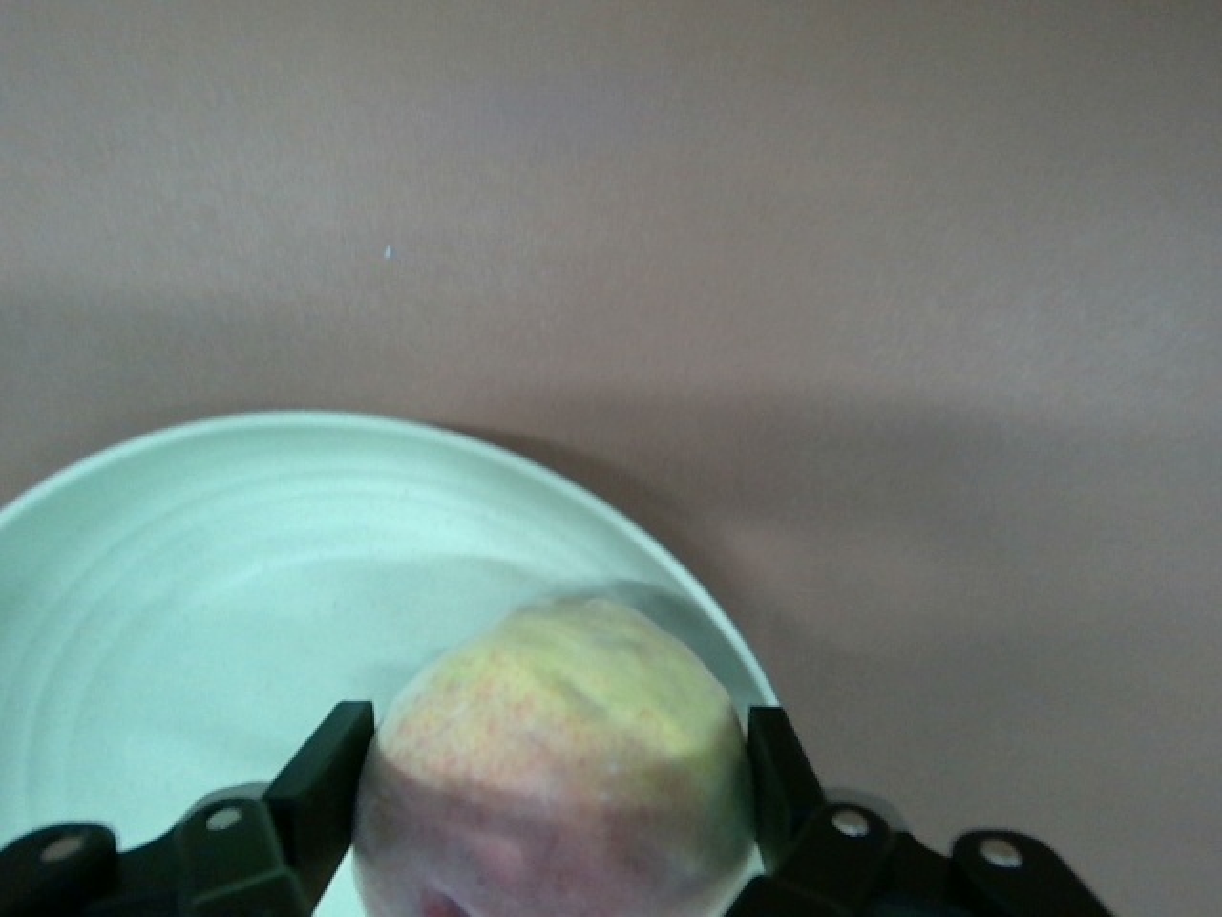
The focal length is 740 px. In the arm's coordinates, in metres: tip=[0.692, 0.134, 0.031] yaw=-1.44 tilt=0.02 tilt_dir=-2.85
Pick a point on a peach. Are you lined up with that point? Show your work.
Peach: pixel (558, 772)
Where the gripper would land: (567, 730)
Gap right in the image: about 0.001 m
Gap up in the image: about 0.017 m, after correcting for the viewing angle (in raw pixels, the point is below the landing spot)
Image right, in the arm's axes = (cos(yaw), sin(yaw)) = (cos(-1.44), sin(-1.44)) = (0.130, -0.991)
Image up, in the arm's axes = (-sin(yaw), cos(yaw)) = (0.991, 0.130)
Move = gap right * image right + gap up * image up = 0.001 * (0.130, -0.991) + 0.017 * (0.991, 0.130) = (0.017, 0.001) m
Target = tip + move = (0.692, 0.134) + (0.017, 0.001) = (0.709, 0.135) m
Distance to move = sqrt(0.017^2 + 0.001^2) = 0.017 m
Lined up (within 0.02 m)? 0.017 < 0.02, so yes
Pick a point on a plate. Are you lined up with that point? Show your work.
Plate: pixel (222, 577)
Where the gripper would land: (567, 730)
Gap right in the image: about -0.086 m
Gap up in the image: about 0.028 m
Image right, in the arm's axes = (cos(yaw), sin(yaw)) = (cos(-1.44), sin(-1.44)) = (0.130, -0.991)
Image up, in the arm's axes = (-sin(yaw), cos(yaw)) = (0.991, 0.130)
Move = gap right * image right + gap up * image up = -0.086 * (0.130, -0.991) + 0.028 * (0.991, 0.130) = (0.017, 0.089) m
Target = tip + move = (0.692, 0.134) + (0.017, 0.089) = (0.709, 0.223) m
Distance to move = sqrt(0.017^2 + 0.089^2) = 0.091 m
Lined up (within 0.02 m)? 0.091 >= 0.02, so no
